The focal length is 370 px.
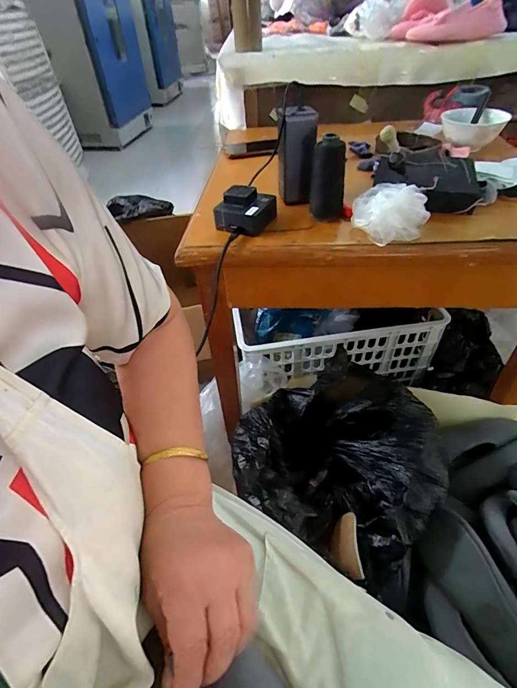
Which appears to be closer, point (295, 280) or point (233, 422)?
point (295, 280)

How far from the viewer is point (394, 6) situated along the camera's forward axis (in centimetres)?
113.8

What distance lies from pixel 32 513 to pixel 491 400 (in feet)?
2.67

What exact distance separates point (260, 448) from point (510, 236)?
478mm

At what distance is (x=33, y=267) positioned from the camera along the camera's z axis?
0.19m

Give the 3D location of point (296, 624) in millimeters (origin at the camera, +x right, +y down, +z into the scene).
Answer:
(31, 231, 306)

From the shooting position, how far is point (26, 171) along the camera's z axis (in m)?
0.20

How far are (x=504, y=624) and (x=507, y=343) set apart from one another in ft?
2.48

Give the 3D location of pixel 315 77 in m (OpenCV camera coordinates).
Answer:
(0.155, -0.727, 1.013)

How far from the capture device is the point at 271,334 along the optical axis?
35.07 inches

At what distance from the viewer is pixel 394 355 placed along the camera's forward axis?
36.17 inches

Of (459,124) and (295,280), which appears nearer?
(295,280)

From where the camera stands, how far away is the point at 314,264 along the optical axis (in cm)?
53.4

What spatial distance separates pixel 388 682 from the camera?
0.27 meters

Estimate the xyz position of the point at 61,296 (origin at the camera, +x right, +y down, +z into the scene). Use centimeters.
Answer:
(-10.5, -2.6, 19.9)

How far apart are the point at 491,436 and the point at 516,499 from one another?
127 millimetres

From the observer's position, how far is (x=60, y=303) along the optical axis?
0.655ft

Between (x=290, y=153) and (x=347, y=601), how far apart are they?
578 millimetres

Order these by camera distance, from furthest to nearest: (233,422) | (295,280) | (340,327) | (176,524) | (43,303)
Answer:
(340,327) > (233,422) > (295,280) > (176,524) > (43,303)

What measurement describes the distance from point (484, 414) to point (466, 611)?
0.37 meters

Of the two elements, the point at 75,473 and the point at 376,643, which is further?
the point at 376,643

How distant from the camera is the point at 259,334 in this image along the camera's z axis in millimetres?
900

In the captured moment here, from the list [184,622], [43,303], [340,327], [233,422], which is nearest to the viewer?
[43,303]
